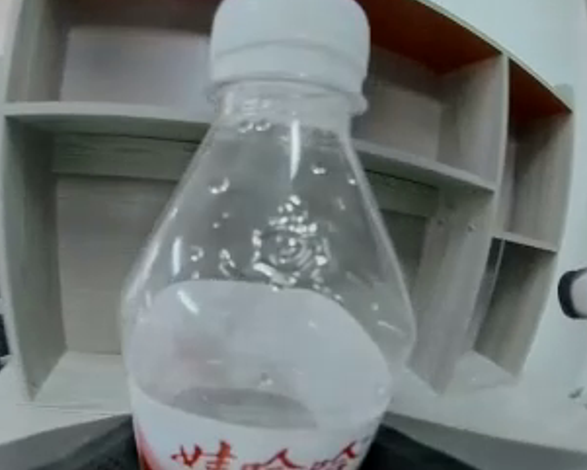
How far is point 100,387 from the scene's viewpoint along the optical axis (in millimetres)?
301

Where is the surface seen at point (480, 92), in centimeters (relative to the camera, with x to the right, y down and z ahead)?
(30.4, -23.2, 43.2)

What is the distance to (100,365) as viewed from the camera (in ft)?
1.13

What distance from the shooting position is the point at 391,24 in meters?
0.39

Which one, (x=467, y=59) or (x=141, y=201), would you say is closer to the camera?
(x=141, y=201)

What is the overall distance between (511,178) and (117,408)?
2.813ft

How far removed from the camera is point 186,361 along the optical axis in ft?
0.14

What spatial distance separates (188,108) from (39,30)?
0.687 feet

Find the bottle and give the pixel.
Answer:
(277, 324)

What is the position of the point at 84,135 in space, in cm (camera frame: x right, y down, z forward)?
(-26.0, -13.6, 31.5)

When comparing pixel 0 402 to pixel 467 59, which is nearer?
pixel 0 402

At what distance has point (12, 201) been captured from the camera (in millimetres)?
221

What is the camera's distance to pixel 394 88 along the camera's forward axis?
476mm

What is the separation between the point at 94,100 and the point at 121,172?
0.11 meters

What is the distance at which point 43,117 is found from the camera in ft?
0.73

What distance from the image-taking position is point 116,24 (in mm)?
321

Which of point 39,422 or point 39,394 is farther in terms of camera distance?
point 39,394

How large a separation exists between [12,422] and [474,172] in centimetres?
71.2
